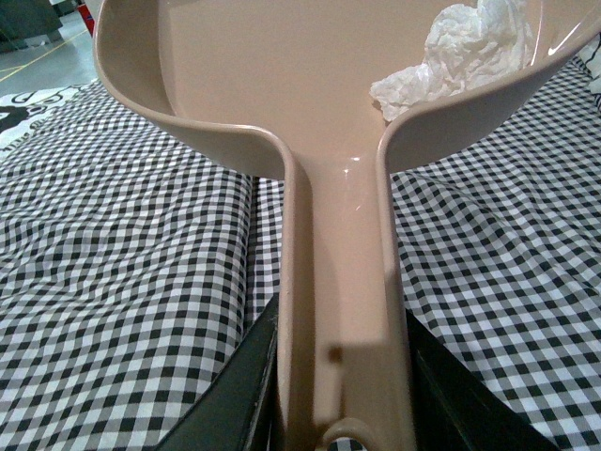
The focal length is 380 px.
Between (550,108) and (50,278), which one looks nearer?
(50,278)

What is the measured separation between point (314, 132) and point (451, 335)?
0.298 metres

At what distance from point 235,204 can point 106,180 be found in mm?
234

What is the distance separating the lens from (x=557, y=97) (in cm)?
71.6

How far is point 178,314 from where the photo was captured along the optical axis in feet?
1.187

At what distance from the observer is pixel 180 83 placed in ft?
0.635

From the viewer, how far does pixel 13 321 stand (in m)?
0.393

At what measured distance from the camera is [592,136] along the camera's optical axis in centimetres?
59.2

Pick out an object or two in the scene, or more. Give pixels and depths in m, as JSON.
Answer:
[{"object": "beige dustpan", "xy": [283, 65], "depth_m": 0.189}, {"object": "trash", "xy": [470, 48], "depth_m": 0.151}, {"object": "black-and-white checked sheet", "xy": [122, 281], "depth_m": 0.436}]

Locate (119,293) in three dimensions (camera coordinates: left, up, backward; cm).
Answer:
(20.0, -6.9, -41.3)

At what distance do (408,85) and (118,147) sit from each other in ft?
2.205

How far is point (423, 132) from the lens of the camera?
4.07 inches

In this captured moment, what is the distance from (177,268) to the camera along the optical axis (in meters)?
0.423

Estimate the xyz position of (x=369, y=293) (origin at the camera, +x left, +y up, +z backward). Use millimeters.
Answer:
(-16, -15, -88)

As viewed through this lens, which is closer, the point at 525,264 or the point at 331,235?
the point at 331,235

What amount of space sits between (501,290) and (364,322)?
0.386 meters

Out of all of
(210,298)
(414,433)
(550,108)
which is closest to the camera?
(414,433)

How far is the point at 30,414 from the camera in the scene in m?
0.317
